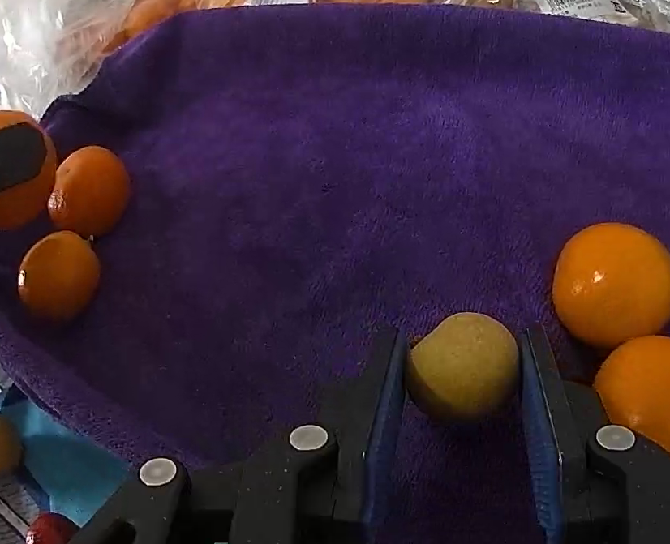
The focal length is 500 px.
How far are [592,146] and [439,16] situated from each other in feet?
0.296

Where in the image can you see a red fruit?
[50, 537]

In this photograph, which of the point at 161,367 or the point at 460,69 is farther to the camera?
the point at 460,69

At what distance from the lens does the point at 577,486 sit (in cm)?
6.6

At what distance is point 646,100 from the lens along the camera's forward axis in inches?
6.40

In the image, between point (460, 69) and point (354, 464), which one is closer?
point (354, 464)

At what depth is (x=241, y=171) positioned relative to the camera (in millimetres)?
207

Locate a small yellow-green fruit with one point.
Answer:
[464, 365]

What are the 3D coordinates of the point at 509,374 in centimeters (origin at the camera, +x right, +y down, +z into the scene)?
(3.8, 2.4, 10.6)

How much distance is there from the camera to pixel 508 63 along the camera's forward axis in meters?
0.190

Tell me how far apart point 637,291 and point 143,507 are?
11.3 cm

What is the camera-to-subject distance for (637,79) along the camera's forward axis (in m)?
0.162

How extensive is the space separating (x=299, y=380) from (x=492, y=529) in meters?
0.067

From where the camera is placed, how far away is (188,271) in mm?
181

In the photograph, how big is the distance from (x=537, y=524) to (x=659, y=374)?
0.153 feet

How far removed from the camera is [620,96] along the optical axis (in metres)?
0.168

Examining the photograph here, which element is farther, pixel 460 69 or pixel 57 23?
pixel 57 23

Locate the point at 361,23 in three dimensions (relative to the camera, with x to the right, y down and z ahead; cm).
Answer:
(0.8, -11.6, 21.5)

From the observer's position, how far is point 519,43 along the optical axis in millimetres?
184
